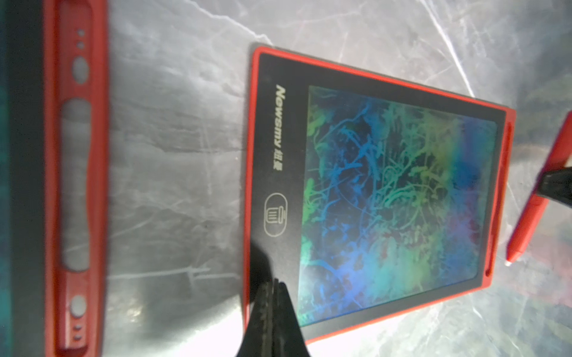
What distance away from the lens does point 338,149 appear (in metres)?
0.11

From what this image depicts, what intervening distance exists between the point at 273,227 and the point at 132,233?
61mm

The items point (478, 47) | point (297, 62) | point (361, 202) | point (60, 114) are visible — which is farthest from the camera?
point (478, 47)

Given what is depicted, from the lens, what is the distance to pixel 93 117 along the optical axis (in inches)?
2.90

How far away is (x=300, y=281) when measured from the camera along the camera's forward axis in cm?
10.9

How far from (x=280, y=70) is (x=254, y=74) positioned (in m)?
0.01

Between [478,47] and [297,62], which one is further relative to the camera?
[478,47]

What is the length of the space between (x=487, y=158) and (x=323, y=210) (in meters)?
0.16

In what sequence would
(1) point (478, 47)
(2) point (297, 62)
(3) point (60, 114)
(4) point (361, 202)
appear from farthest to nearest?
(1) point (478, 47) → (4) point (361, 202) → (2) point (297, 62) → (3) point (60, 114)

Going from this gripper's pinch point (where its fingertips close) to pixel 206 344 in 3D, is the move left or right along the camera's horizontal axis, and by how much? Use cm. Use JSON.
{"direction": "left", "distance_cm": 3.6}

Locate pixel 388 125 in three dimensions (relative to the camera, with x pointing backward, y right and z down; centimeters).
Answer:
(-12.1, 6.5, -3.0)

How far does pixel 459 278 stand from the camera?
161 mm

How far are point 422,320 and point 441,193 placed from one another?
0.09m

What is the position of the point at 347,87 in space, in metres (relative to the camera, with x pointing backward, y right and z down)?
(-0.109, 0.036, -0.047)

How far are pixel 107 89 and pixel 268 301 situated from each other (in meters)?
0.10

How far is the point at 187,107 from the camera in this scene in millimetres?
86

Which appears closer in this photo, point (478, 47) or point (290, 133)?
point (290, 133)

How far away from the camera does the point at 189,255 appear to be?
92 mm

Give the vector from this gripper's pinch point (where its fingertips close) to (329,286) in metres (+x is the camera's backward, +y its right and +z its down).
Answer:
(-0.021, 0.028, 0.008)

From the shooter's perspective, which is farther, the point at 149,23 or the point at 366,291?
the point at 366,291

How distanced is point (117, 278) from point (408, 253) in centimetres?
16.5

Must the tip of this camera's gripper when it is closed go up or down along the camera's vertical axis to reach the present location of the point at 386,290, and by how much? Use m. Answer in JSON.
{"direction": "down", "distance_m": 0.019}

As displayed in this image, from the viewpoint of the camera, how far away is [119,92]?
3.05 inches

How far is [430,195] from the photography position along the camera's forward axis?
14.0 cm

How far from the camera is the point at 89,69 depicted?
7.3cm

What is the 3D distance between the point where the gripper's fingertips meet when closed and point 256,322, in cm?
2.9

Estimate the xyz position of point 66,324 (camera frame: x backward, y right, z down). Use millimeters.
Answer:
(-77, -83, 53)
